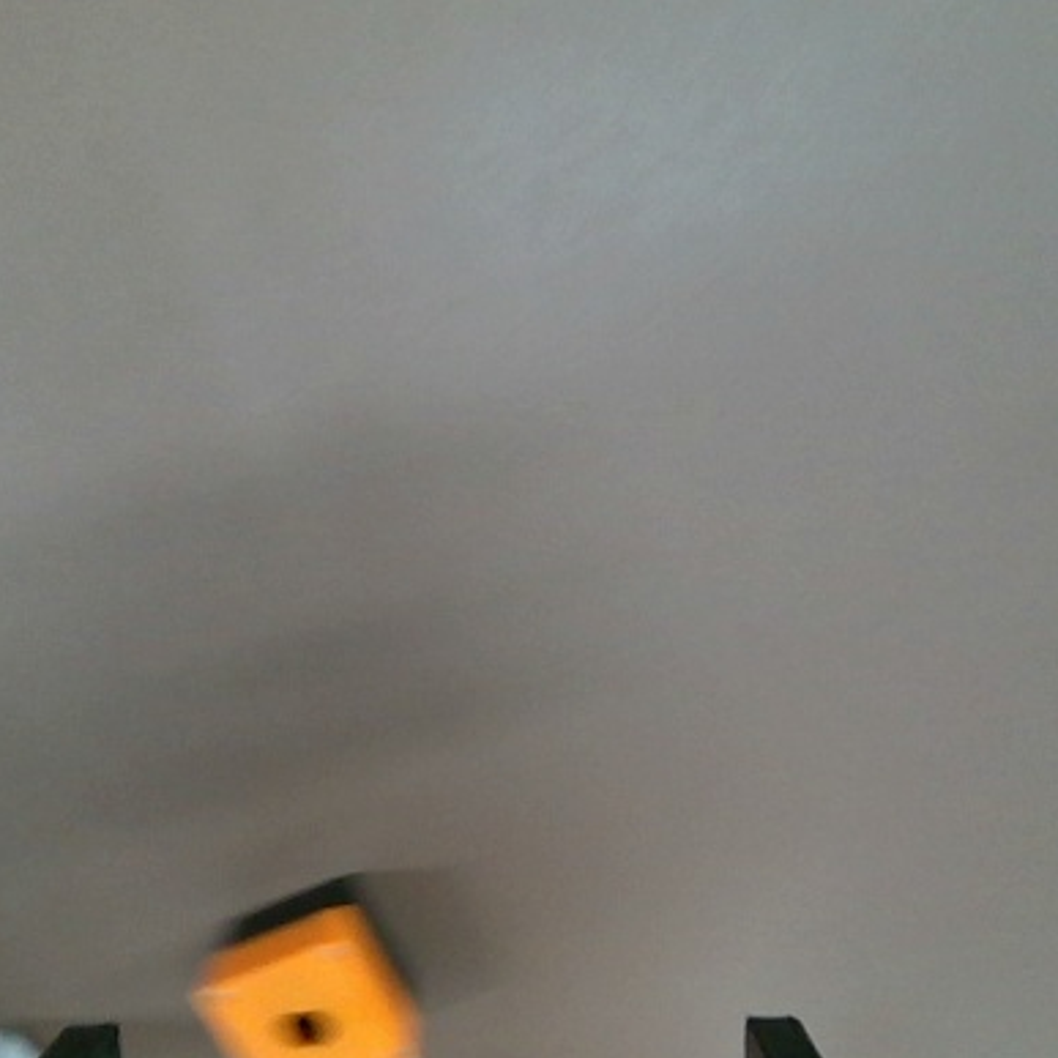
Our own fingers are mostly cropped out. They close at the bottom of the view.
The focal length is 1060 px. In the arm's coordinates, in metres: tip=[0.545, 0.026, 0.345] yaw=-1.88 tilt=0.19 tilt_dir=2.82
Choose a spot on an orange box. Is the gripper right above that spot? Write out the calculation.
Orange box: pixel (307, 1004)
Where the gripper would land: (473, 554)
Gap right in the picture ≈ -0.082 m
Gap up in the picture ≈ -0.201 m
Picture right, in the arm's axes = (cos(yaw), sin(yaw)) = (cos(-1.88), sin(-1.88)) = (-0.304, -0.953)
Picture up, in the arm's axes = (-sin(yaw), cos(yaw)) = (0.953, -0.304)
Move = gap right × picture right + gap up × picture up = -0.082 × (-0.304, -0.953) + (-0.201) × (0.953, -0.304) = (-0.167, 0.139) m
Target = tip + move = (0.545, 0.026) + (-0.167, 0.139) = (0.378, 0.165) m
Length of the move = √((-0.167)² + 0.139²) = 0.217 m
Lined up (within 0.02 m)? 0.217 ≥ 0.02, so no
